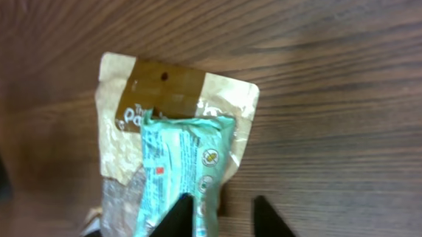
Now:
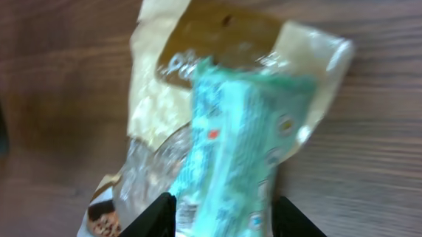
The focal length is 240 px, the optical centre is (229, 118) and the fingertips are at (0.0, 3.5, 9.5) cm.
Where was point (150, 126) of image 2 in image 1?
[118, 166]
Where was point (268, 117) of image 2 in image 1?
[197, 152]
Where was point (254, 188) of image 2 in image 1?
[196, 208]
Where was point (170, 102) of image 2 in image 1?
[130, 145]
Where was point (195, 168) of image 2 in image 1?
[151, 198]
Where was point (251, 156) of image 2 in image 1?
[191, 184]
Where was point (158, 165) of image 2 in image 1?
[130, 195]
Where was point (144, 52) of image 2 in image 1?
[104, 108]
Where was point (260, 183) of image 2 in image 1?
[198, 204]
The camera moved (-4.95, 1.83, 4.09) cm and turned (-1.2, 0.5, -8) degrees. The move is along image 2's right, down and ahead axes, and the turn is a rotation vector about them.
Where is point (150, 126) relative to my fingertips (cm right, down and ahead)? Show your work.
Match in image 1: (118, 166)
Lens distortion: small
Without the rotation = (118, 166) rotated by (1.2, -0.5, 8) degrees = (111, 145)
Parallax in x = 111 - 150 = -39 px
Pixels from centre = 111 - 229 = -118 px
Depth = (focal length * move right - pixels from centre * move ahead) / parallax = (240 * (-4.95) - (-118) * 4.09) / (-39) = (-1188 - (-482.62)) / (-39) = -705.38 / (-39) = 18.1 cm
Right of the camera = (x - centre x) * depth / focal length = (150 - 229) * 18.1 / 240 = -6.0 cm
Down from the camera = (y - centre y) * depth / focal length = (126 - 118) * 18.1 / 240 = 0.6 cm
From the fingertips = (right, down, depth) - fingertips = (-6.0, 0.6, 18.1) - (0.0, 3.5, 9.5) = (-6.0, -2.9, 8.6) cm
Between the fingers? no
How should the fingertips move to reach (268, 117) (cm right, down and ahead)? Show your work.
Match in image 1: (197, 152)
Lens distortion: small
Without the rotation = (197, 152) rotated by (1.2, -0.5, 8) degrees = (191, 142)
Parallax in x = 191 - 268 = -77 px
Pixels from centre = 191 - 229 = -38 px
Depth = (focal length * move right - pixels from centre * move ahead) / parallax = (240 * (-4.95) - (-38) * 4.09) / (-77) = (-1188 - (-155.42)) / (-77) = -1032.58 / (-77) = 13.4 cm
Right of the camera = (x - centre x) * depth / focal length = (268 - 229) * 13.4 / 240 = 2.2 cm
Down from the camera = (y - centre y) * depth / focal length = (117 - 118) * 13.4 / 240 = -0.1 cm
From the fingertips = (right, down, depth) - fingertips = (2.2, -0.1, 13.4) - (0.0, 3.5, 9.5) = (2.2, -3.6, 3.9) cm
Between the fingers? no
